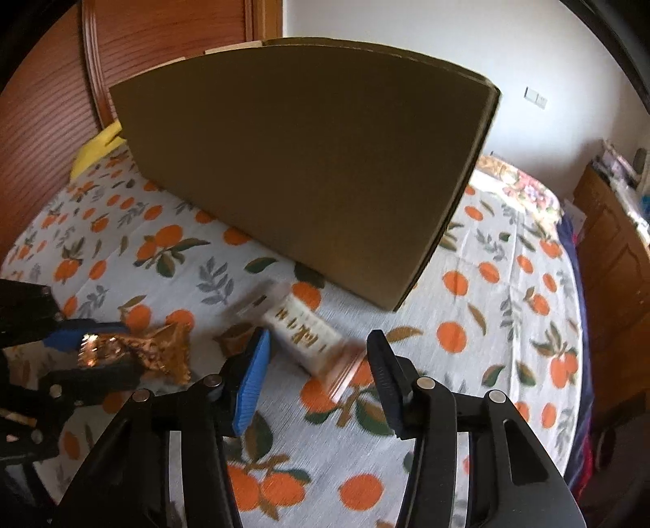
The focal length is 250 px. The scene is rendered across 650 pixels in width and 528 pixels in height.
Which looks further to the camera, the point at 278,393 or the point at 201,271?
the point at 201,271

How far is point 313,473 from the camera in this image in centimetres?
8.6

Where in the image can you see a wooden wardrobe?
(49, 102)

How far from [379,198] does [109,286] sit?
19.0 centimetres

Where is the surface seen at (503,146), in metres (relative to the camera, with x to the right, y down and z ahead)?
(1.313, -0.870, 1.265)

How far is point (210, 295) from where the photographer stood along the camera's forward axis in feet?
0.465

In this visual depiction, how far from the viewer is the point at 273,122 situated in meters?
0.086

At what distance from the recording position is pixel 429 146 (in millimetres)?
63

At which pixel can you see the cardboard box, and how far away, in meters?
(309, 163), 0.093 meters

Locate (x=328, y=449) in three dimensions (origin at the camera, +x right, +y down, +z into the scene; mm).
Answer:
(5, 84, 94)

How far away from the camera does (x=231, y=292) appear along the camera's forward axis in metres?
0.144

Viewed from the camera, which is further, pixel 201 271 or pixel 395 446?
pixel 201 271

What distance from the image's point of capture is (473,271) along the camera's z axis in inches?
6.28

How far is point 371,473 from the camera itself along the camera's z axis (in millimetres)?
86

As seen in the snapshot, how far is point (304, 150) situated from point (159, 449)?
0.369 ft

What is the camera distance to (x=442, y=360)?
12.1 centimetres

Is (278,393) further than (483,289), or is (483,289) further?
(483,289)

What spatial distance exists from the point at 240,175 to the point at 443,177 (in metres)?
0.100

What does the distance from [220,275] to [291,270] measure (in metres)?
0.045
